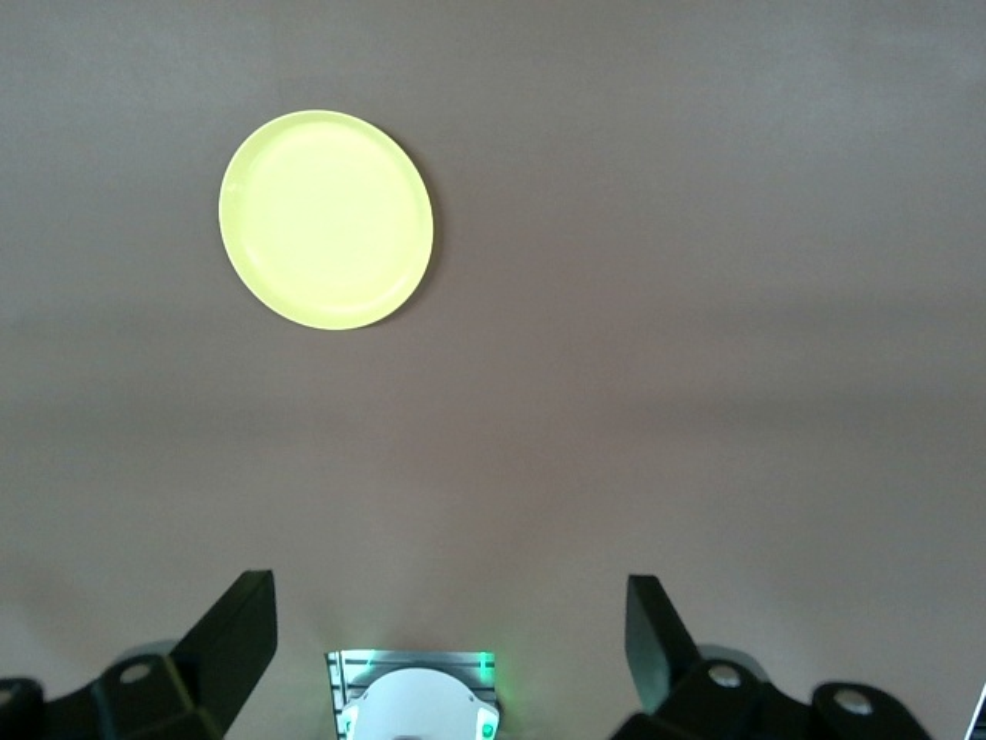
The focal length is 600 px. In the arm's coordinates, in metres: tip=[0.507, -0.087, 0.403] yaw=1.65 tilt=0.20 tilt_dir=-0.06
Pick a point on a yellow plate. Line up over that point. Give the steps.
Yellow plate: pixel (327, 224)
Spot straight below the gripper: (492, 302)
Error right in the picture ≈ -0.146 m
Error up in the picture ≈ 0.072 m
Picture right, in the arm's axes = (cos(yaw), sin(yaw)) = (cos(1.65), sin(1.65)) = (-0.079, 0.997)
Picture up, in the arm's axes = (-sin(yaw), cos(yaw)) = (-0.997, -0.079)
Move = error right × picture right + error up × picture up = -0.146 × (-0.079, 0.997) + 0.072 × (-0.997, -0.079) = (-0.060, -0.151) m
New position = tip + move = (0.507, -0.087) + (-0.060, -0.151) = (0.447, -0.238) m
Distance to move = √((-0.060)² + (-0.151)²) = 0.162 m
Lined up already (within 0.02 m)? 0.162 ≥ 0.02, so no
